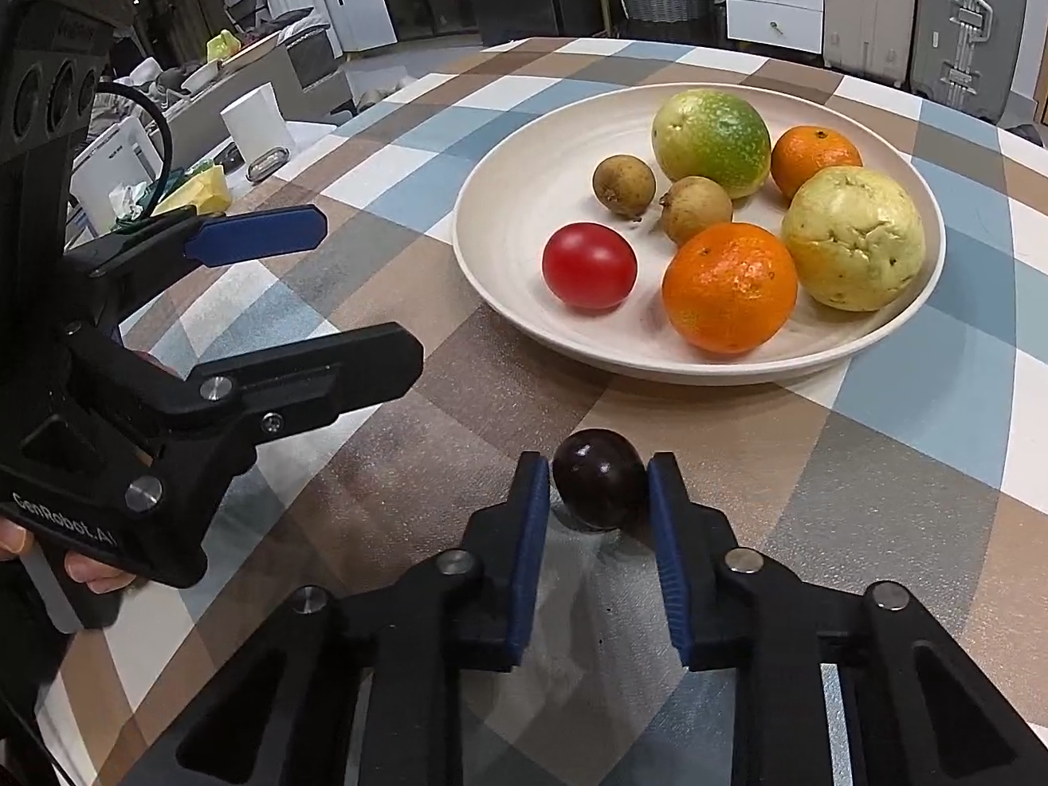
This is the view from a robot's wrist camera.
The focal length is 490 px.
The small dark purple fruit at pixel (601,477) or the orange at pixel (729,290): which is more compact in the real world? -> The small dark purple fruit
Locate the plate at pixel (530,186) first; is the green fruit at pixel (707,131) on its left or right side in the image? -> Right
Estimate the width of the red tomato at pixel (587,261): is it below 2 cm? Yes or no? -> No
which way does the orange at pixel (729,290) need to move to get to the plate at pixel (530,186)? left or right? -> Left
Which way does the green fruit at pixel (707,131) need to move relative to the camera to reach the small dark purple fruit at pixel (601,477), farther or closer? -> Closer
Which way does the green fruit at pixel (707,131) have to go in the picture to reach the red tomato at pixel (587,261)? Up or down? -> Down
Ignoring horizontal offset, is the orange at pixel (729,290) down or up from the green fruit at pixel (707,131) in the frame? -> Down
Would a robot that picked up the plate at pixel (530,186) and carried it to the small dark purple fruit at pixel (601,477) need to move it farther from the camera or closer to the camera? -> Closer
